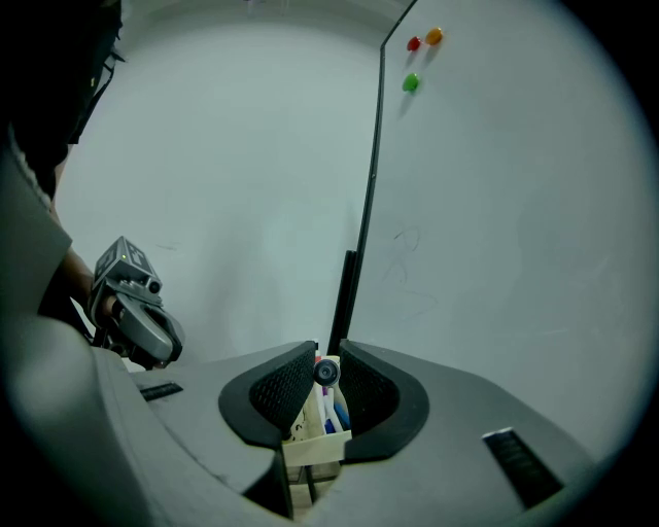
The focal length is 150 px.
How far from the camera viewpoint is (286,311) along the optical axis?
0.635 m

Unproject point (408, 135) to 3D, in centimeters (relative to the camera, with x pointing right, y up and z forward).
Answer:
(8.5, 13.9, 13.1)

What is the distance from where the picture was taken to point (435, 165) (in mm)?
99

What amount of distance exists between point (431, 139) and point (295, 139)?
65.9 cm

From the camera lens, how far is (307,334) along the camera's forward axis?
67.2 cm

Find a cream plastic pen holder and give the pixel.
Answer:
(314,450)

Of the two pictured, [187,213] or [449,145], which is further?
[187,213]

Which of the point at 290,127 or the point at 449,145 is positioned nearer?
the point at 449,145

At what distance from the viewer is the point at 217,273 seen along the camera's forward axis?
1.788 feet

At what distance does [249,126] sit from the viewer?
49.4cm

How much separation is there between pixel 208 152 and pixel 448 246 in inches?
32.62

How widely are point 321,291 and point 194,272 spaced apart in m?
0.546

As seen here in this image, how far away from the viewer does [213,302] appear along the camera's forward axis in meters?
0.551

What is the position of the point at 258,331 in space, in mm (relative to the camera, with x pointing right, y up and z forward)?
(-311, -303, 615)

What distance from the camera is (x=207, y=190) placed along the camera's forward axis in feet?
1.621

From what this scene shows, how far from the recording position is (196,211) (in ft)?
1.615

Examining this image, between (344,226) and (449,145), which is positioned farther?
(344,226)

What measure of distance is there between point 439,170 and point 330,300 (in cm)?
63.4
